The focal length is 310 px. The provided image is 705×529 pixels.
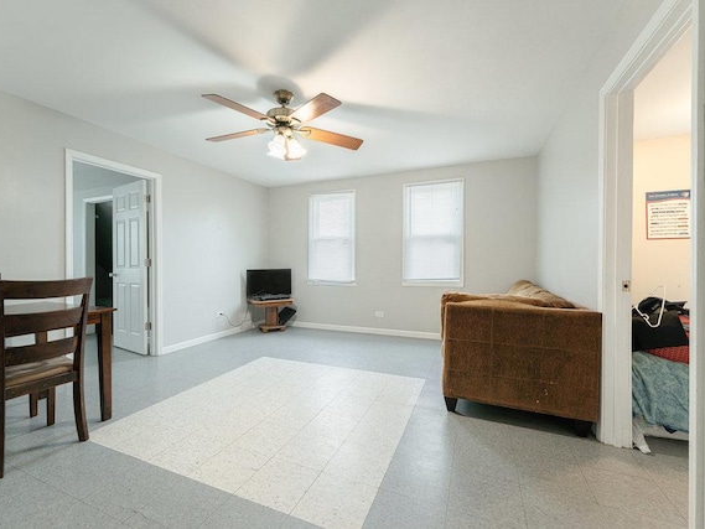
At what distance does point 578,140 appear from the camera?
7.68ft

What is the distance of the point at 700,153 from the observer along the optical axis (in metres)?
1.03

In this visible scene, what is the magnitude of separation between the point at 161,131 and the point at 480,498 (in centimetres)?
380

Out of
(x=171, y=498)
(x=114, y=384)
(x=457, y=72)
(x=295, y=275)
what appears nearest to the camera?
(x=171, y=498)

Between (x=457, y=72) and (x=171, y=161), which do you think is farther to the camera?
(x=171, y=161)

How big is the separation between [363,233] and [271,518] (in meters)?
3.82

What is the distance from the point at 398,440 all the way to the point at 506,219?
3194 mm

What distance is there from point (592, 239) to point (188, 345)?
4182 millimetres

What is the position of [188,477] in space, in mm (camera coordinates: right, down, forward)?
(-816, 1059, 1517)

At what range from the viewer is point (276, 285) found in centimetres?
500

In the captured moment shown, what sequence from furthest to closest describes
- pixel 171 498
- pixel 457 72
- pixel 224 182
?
pixel 224 182 → pixel 457 72 → pixel 171 498

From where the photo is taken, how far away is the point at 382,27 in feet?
5.68

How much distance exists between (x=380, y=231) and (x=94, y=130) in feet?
11.4

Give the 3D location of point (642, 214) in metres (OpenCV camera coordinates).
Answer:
(3.03, -0.52, 3.40)

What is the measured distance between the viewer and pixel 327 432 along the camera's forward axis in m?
1.96

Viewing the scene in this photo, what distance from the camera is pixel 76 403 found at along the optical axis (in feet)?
5.73

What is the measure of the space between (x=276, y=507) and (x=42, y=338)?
6.66 ft

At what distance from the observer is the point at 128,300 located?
369 centimetres

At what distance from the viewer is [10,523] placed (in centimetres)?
121

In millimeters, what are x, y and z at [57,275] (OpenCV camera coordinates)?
(-2570, 98, 2611)

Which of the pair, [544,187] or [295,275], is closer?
[544,187]

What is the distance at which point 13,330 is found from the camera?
4.90 ft

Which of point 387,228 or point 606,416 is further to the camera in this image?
point 387,228
